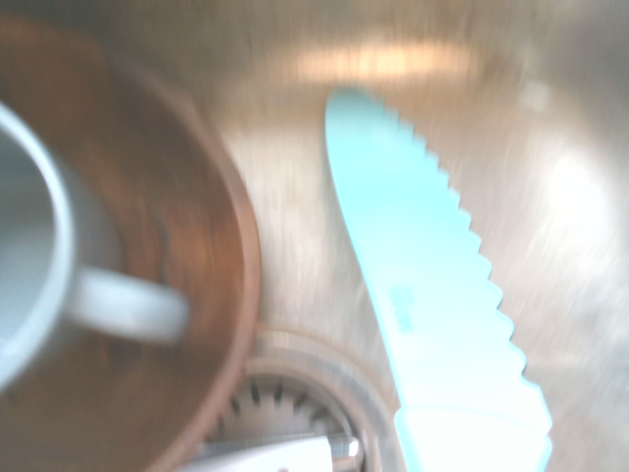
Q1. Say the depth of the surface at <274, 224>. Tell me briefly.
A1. 25.6 cm.

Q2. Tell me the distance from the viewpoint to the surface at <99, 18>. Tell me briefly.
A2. Around 23.2 cm.

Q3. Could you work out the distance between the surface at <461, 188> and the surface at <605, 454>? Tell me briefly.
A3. I get 12.5 cm.

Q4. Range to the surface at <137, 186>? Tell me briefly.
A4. Roughly 22.9 cm.

